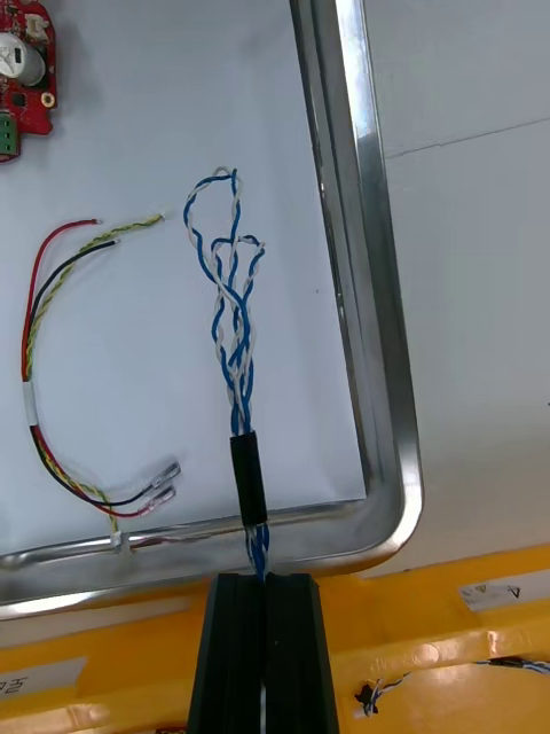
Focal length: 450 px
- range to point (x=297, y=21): 7.9in
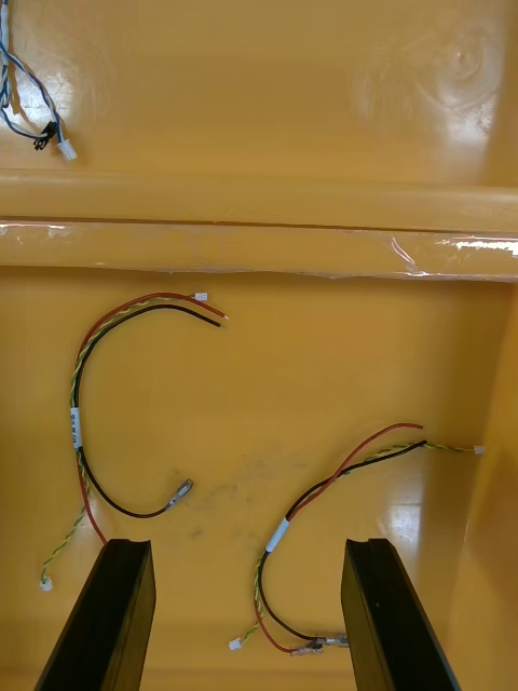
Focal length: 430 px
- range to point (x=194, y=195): 5.6in
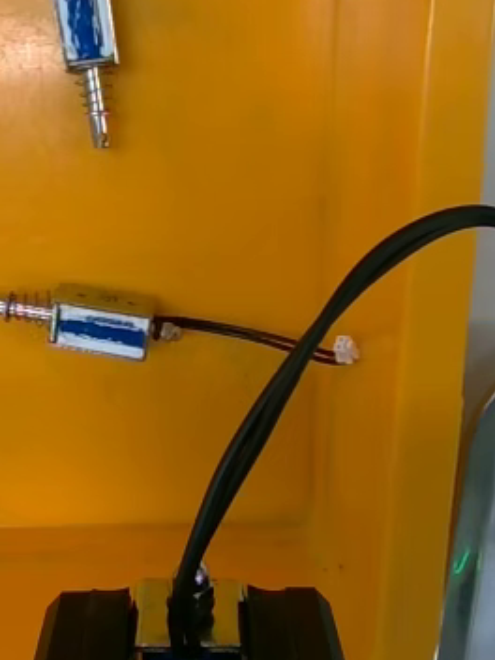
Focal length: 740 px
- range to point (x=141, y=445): 9.7in
